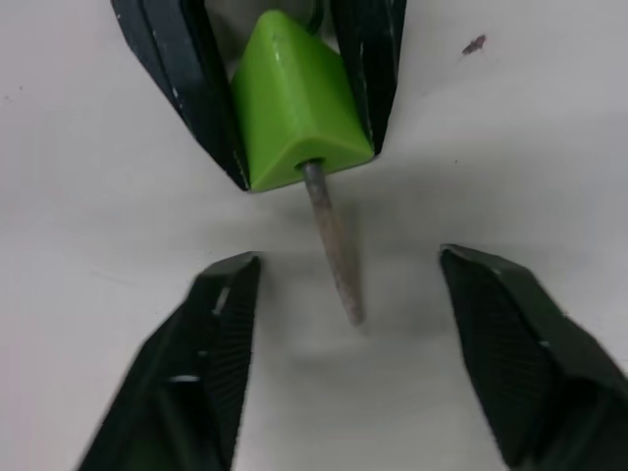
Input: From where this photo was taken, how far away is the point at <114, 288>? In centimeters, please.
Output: 10.2 centimeters
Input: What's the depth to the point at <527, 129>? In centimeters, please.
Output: 9.6 centimeters
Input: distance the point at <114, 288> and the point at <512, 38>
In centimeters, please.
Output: 12.3 centimeters
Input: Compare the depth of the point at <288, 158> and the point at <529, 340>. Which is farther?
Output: the point at <288, 158>
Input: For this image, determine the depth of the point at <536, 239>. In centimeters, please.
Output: 9.4 centimeters
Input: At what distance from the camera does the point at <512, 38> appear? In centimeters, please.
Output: 9.7 centimeters
